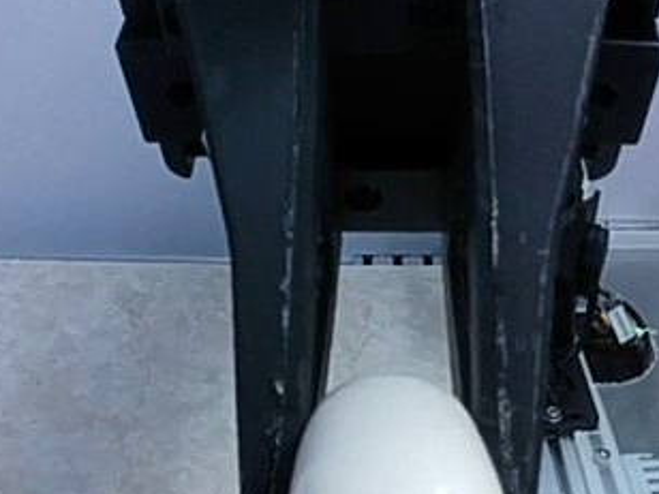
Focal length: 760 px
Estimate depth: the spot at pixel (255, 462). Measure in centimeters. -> Around 9.3cm.
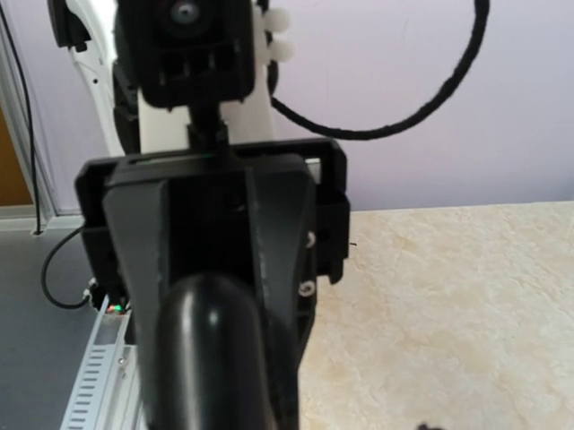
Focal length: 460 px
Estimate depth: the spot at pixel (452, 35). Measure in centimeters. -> Around 64.9cm.
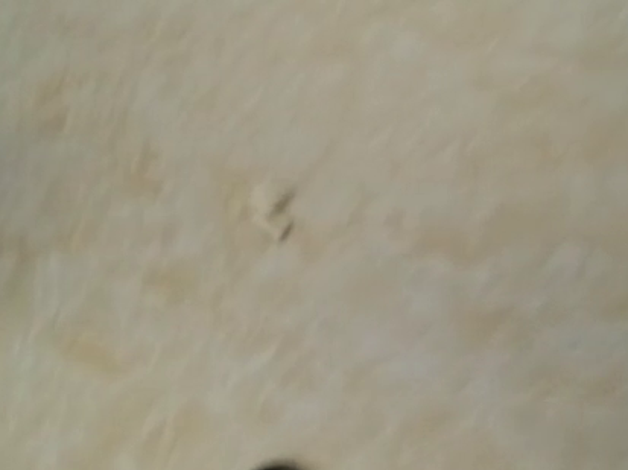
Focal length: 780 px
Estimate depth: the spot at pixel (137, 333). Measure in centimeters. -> Around 38.6cm.
